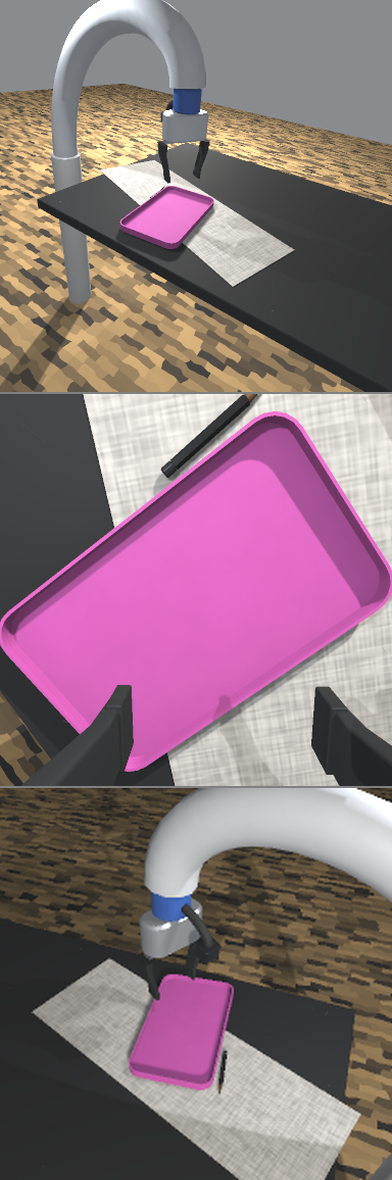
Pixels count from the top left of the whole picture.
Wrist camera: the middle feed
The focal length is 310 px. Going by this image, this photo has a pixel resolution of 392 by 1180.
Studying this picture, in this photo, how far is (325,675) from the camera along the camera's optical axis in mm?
237

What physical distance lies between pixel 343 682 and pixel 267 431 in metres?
0.19

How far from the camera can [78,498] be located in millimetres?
213

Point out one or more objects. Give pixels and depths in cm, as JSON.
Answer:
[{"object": "pencil", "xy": [207, 434], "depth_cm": 19.8}, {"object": "tray", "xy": [203, 591], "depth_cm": 22.1}]

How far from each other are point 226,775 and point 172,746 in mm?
59

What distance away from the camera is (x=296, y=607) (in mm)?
224

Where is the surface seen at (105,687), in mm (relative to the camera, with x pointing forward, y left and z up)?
(235, 68, -74)

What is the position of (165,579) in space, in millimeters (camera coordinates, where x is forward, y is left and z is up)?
(220, 22, 8)

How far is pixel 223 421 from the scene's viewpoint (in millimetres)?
197

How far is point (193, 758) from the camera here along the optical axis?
0.821 feet

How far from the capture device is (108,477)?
0.21 metres

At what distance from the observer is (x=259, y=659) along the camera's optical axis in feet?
0.76

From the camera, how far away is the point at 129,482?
0.21 m

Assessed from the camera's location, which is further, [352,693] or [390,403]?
[352,693]

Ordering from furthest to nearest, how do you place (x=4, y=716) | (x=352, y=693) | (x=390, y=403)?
(x=4, y=716)
(x=352, y=693)
(x=390, y=403)

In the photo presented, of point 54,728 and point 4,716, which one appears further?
point 4,716

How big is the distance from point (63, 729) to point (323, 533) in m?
0.25
